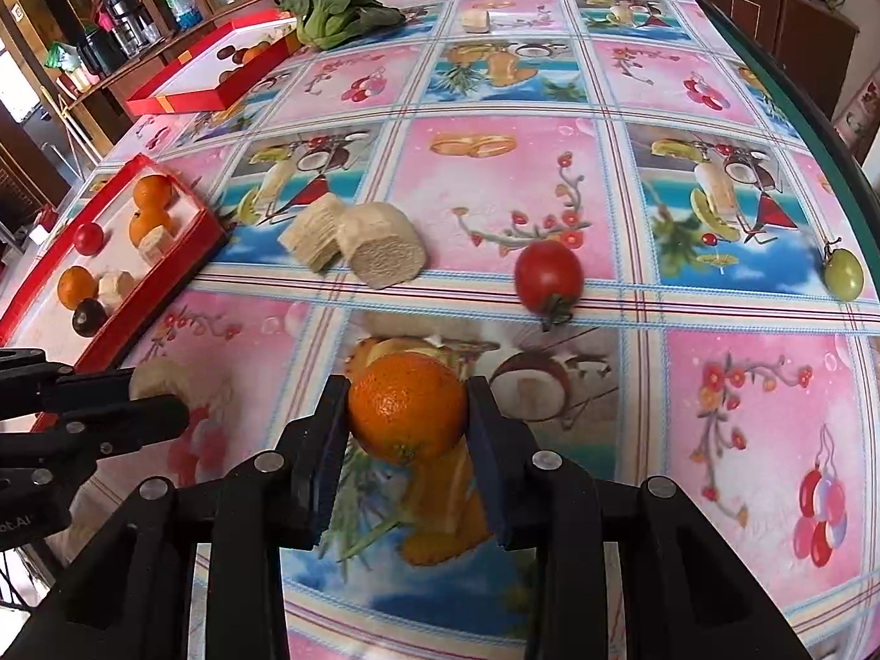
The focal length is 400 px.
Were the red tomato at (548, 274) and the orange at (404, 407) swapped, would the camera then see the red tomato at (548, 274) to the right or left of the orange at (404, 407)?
left
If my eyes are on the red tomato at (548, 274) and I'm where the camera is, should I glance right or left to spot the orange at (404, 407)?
left
